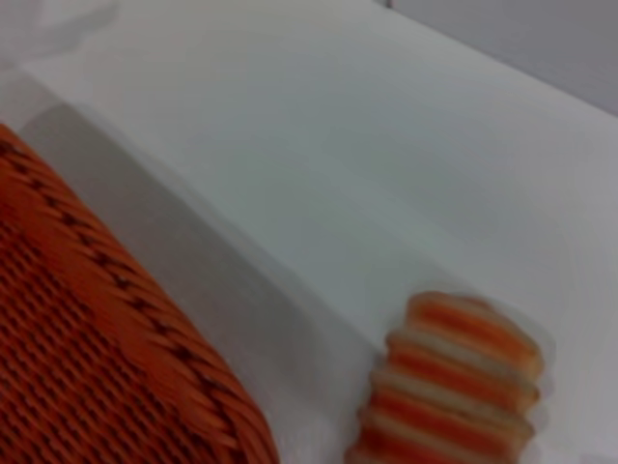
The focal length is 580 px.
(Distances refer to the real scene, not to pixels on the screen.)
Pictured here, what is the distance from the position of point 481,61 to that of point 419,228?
0.398 ft

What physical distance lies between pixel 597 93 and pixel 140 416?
28.6 centimetres

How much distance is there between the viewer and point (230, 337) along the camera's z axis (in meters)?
0.283

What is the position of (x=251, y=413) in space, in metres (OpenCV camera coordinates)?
(-0.019, 0.053, 0.173)

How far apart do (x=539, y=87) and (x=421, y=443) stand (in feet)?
0.691

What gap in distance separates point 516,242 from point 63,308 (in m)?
0.224

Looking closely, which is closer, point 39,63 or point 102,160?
point 102,160

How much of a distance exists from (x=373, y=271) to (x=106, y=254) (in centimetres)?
13.0

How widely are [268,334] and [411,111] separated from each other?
152mm

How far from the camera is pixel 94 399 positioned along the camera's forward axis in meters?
0.266

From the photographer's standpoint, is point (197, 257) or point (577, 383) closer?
point (577, 383)

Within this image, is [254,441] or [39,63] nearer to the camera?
[254,441]

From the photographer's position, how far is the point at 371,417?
0.253 meters

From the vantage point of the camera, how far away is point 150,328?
192mm

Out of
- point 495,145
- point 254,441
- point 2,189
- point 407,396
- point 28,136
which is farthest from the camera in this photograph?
point 28,136

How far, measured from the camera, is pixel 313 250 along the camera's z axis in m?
0.299

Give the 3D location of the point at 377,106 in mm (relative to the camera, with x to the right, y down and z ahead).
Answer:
(36, -74, 341)

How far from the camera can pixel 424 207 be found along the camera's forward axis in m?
0.304

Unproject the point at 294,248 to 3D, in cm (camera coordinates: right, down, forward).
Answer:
(-1.1, 0.8, 30.0)

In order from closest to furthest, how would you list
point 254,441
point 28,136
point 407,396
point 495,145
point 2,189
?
point 254,441 → point 407,396 → point 2,189 → point 495,145 → point 28,136

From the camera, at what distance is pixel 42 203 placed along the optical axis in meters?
0.227

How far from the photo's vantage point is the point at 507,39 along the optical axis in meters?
0.341

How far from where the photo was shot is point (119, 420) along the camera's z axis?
26.0 centimetres
